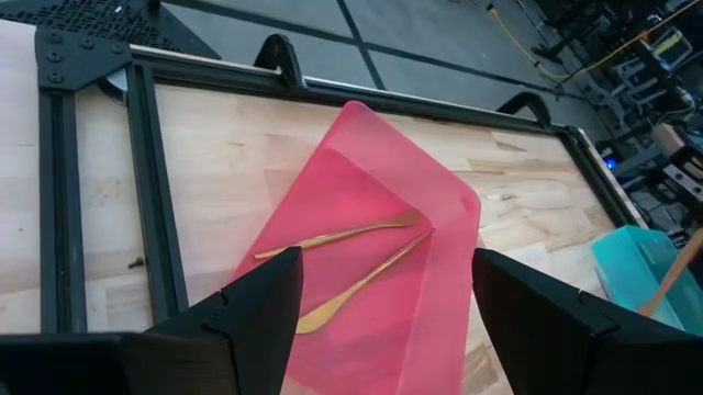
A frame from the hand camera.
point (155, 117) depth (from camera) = 28.5 cm.
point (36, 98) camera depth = 25.9 cm.
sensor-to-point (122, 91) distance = 28.3 cm.
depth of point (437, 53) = 245.3 cm.
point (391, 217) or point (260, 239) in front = Point (260, 239).
